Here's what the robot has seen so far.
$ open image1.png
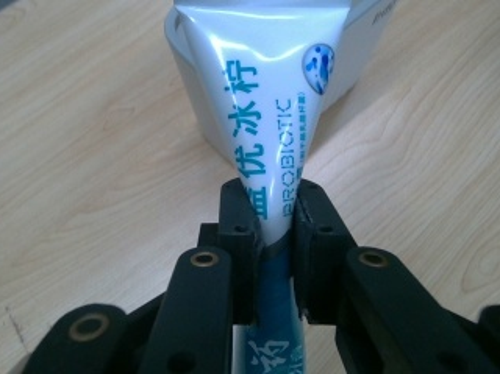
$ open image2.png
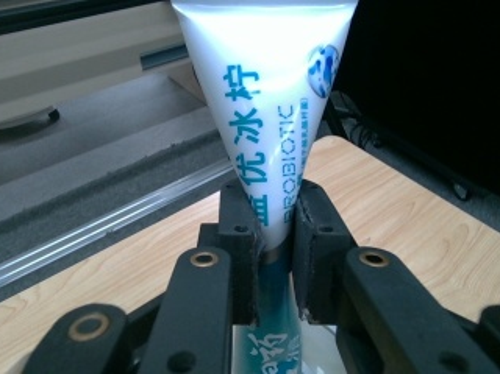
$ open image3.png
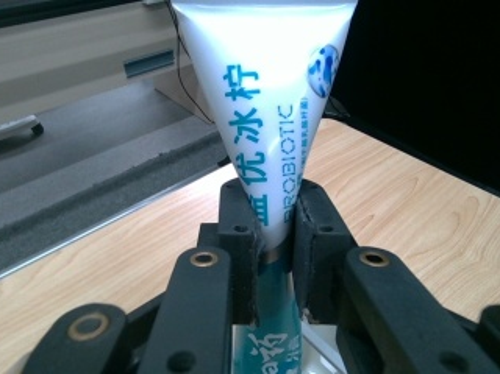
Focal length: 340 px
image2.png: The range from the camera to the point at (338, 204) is 465 millimeters.
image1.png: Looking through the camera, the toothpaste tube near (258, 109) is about 79 millimeters away.
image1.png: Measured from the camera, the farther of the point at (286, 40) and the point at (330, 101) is the point at (330, 101).
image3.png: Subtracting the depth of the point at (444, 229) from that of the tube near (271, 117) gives -296 millimeters.
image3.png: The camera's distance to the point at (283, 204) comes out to 88 millimeters.
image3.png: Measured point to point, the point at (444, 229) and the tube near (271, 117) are 365 millimeters apart.
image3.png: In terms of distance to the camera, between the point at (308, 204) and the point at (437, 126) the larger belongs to the point at (437, 126).
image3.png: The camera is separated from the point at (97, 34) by 1144 millimeters.
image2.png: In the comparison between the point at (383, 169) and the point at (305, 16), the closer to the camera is the point at (305, 16).
